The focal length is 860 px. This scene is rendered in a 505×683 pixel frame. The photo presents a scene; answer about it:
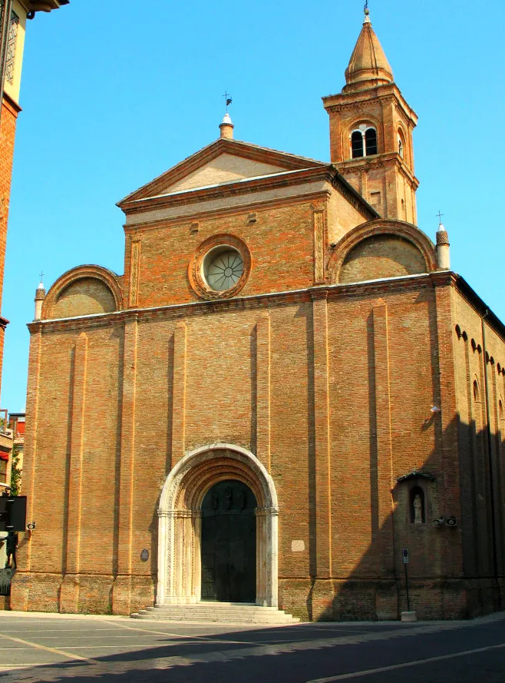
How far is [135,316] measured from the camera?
28302 mm

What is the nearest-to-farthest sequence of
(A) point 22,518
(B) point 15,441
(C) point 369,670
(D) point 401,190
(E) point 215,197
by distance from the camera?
(A) point 22,518 → (C) point 369,670 → (E) point 215,197 → (D) point 401,190 → (B) point 15,441

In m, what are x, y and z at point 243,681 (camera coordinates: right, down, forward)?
(-0.12, 4.60, 11.62)

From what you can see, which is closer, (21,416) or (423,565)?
(423,565)

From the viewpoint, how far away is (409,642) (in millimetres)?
17060

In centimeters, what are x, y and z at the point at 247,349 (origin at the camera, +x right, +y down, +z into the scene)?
(-15, 24, 2660)

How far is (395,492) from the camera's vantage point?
23836mm

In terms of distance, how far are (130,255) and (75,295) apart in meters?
2.55

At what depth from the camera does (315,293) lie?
25899 millimetres

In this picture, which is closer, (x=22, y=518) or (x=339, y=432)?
(x=22, y=518)

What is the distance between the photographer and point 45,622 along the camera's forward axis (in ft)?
75.3

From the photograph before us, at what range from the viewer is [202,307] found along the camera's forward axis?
2753cm

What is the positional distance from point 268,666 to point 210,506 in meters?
13.7

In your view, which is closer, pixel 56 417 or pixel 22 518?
pixel 22 518

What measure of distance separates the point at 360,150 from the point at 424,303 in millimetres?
15850

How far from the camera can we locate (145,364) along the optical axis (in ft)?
91.8

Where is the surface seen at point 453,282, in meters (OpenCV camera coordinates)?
(5.82, -1.71, 24.68)

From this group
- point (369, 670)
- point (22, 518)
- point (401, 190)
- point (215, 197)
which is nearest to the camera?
point (22, 518)

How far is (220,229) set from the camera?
28.2m

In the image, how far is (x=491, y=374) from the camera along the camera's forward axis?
30.0 m

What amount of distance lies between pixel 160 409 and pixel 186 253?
17.2 feet

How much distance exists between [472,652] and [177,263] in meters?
16.9

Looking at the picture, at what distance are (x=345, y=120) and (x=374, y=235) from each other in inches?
570
